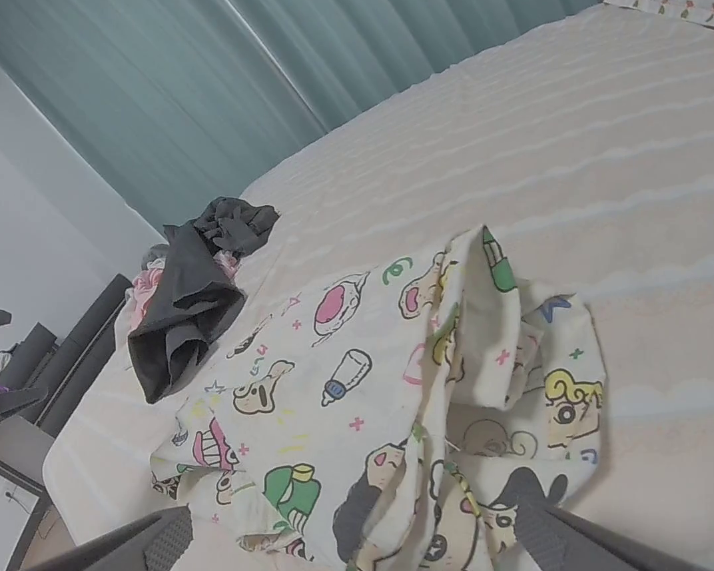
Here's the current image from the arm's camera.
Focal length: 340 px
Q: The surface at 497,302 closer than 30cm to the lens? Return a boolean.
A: true
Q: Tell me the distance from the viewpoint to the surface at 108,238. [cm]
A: 215.9cm
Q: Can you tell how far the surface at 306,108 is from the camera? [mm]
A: 1598mm
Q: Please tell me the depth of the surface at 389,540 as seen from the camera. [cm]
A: 10.8cm
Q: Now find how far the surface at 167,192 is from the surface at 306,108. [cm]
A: 120.8cm
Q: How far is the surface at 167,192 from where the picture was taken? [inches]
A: 85.5in
